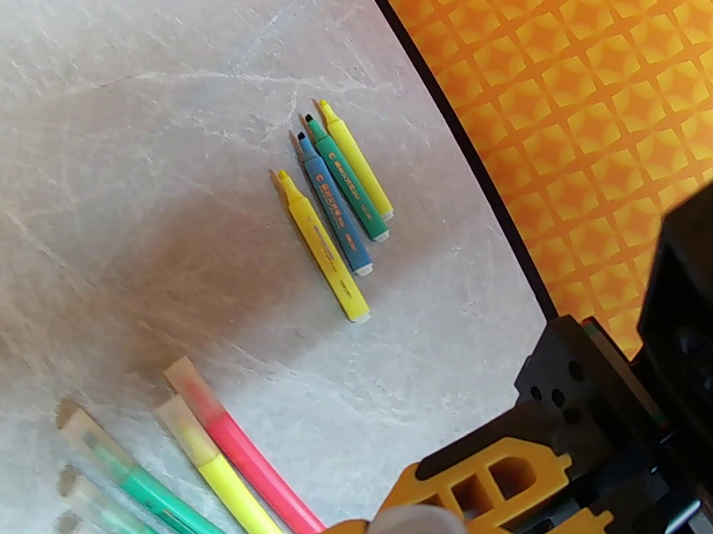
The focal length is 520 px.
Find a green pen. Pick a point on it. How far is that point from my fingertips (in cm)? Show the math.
Where the fingertips would meet: at (372, 520), depth ≈ 9.2 cm
Green pen: at (348, 180), depth ≈ 41.4 cm
Ahead = object depth − fingertip depth = 41.4 − 9.2 = 32.2 cm
Right of the fingertips ≈ -3.6 cm
Down from the fingertips ≈ -12.7 cm
Distance = √(ahead² + right² + down²) = √(32.2² + (-3.6)² + (-12.7)²) = 34.8 cm
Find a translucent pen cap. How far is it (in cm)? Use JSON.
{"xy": [80, 493], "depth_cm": 17.7}
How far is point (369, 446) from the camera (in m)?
0.342
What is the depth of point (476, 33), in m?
0.697
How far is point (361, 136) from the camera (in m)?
0.484
